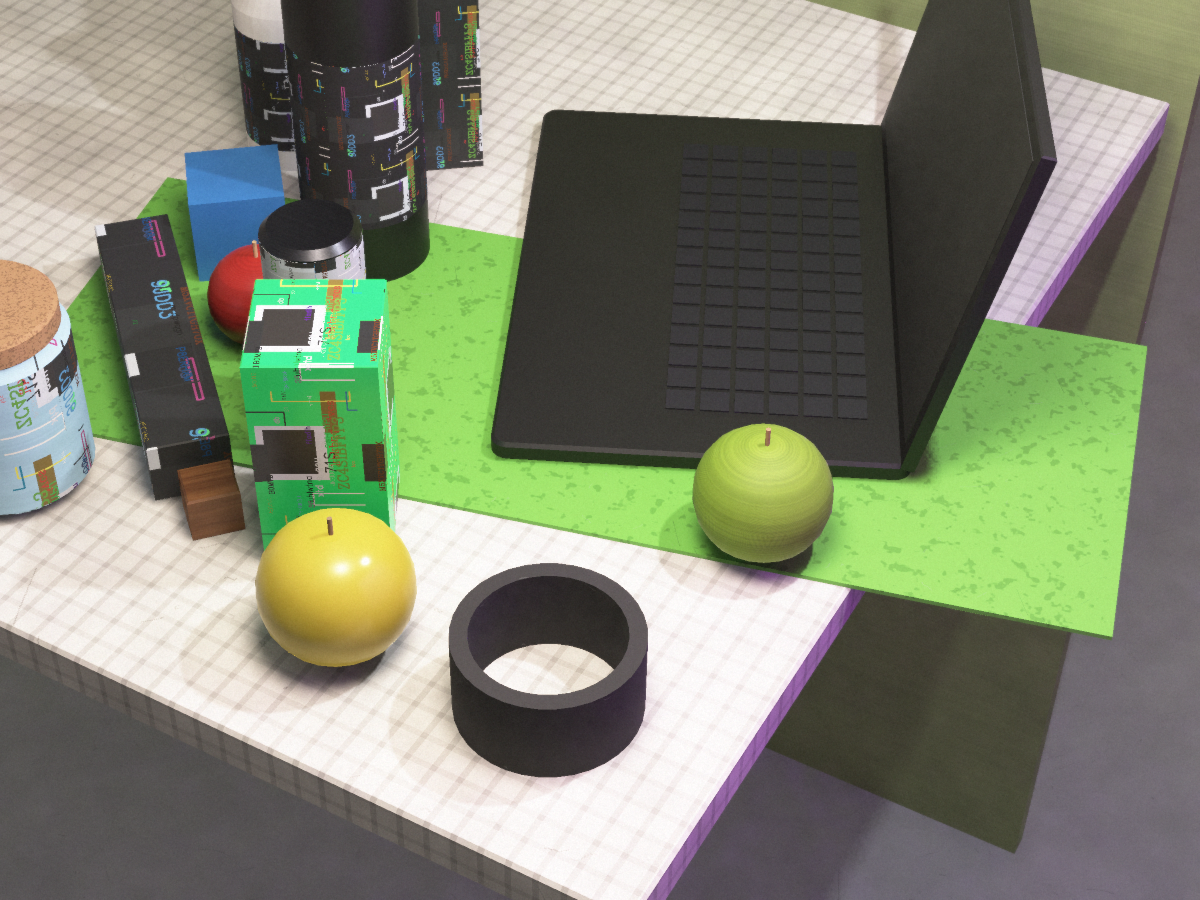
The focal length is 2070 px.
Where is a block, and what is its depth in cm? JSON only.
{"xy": [211, 499], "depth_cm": 106.4}
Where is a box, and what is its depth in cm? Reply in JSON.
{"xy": [320, 400], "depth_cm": 99.1}
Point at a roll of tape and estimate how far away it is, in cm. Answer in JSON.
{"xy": [548, 619], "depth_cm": 101.6}
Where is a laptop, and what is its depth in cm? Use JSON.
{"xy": [776, 263], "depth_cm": 124.0}
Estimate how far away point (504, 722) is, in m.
0.94
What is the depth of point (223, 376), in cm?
117.5
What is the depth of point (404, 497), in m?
1.10
